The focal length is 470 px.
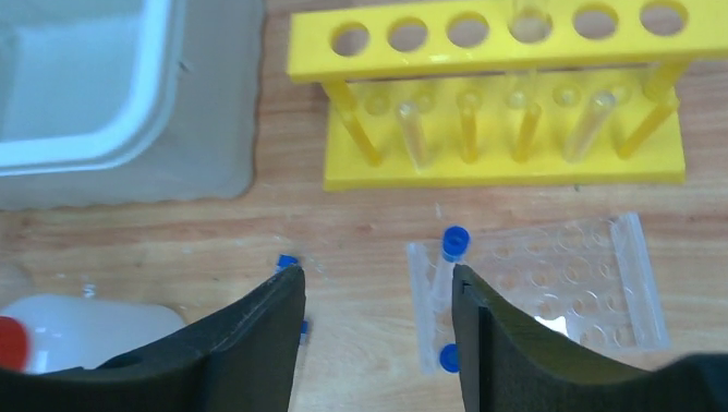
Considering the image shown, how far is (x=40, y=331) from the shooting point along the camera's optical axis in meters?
0.229

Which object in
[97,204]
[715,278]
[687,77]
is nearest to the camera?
[715,278]

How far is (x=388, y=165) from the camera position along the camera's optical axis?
1.037ft

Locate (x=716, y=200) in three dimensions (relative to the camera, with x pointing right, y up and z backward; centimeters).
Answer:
(22.0, 0.4, -27.5)

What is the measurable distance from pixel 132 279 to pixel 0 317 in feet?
0.431

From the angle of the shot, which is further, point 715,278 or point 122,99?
point 122,99

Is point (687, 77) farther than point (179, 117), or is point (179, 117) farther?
point (687, 77)

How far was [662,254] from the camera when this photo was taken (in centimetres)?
27.4

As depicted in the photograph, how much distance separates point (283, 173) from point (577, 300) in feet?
0.712

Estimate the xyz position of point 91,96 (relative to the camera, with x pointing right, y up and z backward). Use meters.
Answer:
(-0.225, 0.090, -0.403)

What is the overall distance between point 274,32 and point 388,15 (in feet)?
0.517

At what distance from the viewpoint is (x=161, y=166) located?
259 mm

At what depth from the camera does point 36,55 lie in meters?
0.430

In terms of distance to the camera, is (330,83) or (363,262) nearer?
(330,83)

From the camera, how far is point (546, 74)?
0.307 m

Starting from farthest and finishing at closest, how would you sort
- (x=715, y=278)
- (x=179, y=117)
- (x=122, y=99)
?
(x=122, y=99) → (x=715, y=278) → (x=179, y=117)

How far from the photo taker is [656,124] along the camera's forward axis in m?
0.238

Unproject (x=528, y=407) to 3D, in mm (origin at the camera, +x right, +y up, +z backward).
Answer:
(22, -27, -60)

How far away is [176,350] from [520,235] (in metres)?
0.253

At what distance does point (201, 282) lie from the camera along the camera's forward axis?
1.113ft

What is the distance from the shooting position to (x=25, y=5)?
0.409m

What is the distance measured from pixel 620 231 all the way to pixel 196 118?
260 mm

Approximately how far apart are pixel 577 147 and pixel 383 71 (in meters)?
0.121
